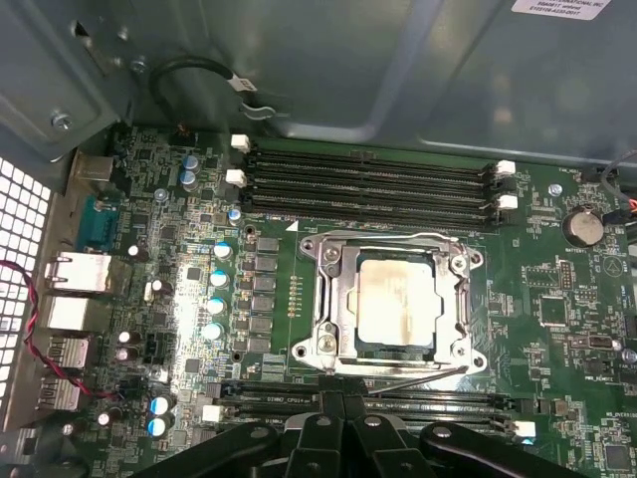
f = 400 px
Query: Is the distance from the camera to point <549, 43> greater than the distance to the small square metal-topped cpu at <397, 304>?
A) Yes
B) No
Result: B
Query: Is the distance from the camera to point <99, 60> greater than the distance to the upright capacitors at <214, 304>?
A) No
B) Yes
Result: A
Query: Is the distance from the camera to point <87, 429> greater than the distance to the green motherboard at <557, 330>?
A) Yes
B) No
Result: B
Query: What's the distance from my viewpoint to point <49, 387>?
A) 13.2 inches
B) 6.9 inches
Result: B
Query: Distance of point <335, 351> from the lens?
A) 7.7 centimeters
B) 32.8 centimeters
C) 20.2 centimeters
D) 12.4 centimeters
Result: C
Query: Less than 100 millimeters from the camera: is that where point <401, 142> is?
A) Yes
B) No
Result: B
